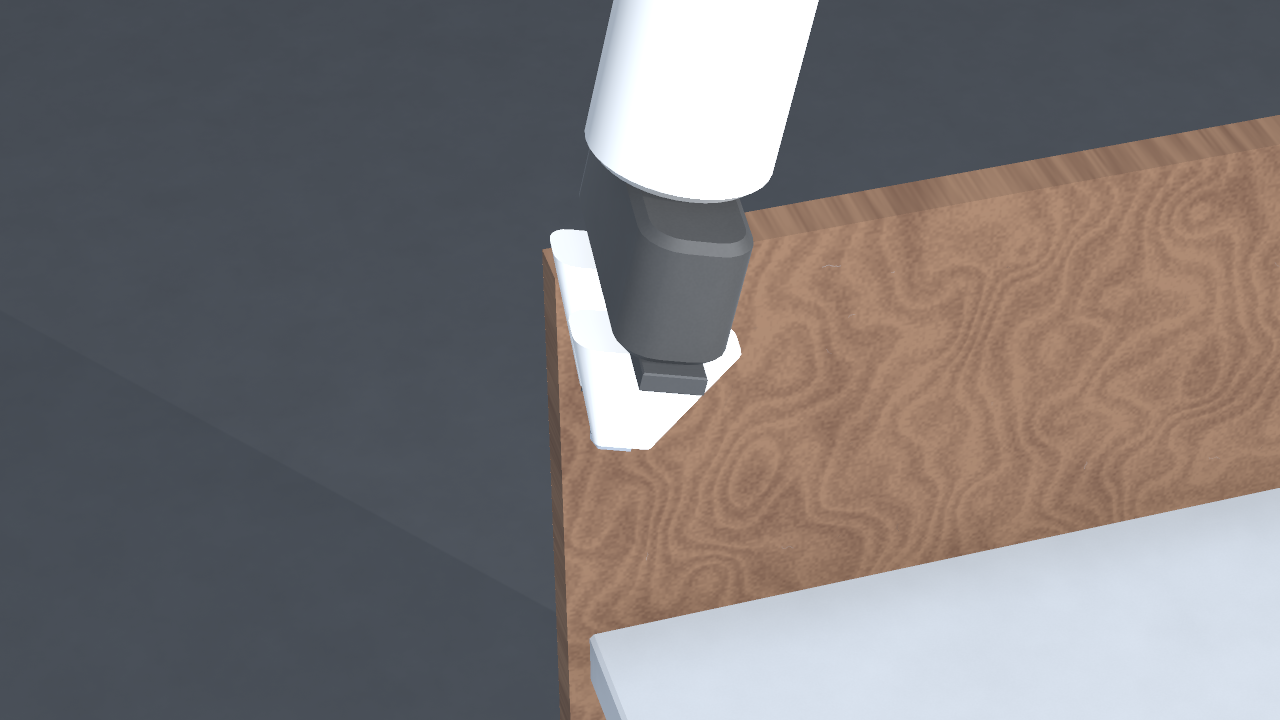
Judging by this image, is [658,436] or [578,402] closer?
[658,436]

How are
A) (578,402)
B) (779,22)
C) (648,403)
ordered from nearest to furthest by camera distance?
(779,22), (648,403), (578,402)

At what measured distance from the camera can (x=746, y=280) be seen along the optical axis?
1130 millimetres

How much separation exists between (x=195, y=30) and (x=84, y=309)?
49.3 cm

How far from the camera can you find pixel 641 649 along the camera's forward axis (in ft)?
4.016

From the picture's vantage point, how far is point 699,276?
2.440ft

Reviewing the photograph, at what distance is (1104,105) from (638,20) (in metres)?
2.241

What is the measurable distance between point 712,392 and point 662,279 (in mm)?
421

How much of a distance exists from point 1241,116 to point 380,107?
90.0 cm

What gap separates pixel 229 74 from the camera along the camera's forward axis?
117.07 inches

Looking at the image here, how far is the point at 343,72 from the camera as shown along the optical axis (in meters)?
2.975

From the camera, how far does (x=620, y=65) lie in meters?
0.744

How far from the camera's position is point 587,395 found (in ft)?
2.592

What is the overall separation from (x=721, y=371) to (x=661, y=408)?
0.075 ft

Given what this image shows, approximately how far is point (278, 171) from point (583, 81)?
1.141 feet

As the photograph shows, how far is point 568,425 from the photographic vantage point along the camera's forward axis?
1.151 m

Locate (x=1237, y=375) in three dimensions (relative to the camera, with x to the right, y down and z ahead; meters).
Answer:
(0.268, 0.007, 1.247)

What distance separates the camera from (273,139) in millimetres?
2879

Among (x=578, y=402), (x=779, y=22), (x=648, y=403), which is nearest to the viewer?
(x=779, y=22)

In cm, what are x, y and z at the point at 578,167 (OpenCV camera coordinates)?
(-6.3, -19.6, 283.6)

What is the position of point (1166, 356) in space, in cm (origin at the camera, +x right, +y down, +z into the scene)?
(23.2, -0.2, 122.7)

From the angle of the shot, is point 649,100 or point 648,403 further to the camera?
point 648,403
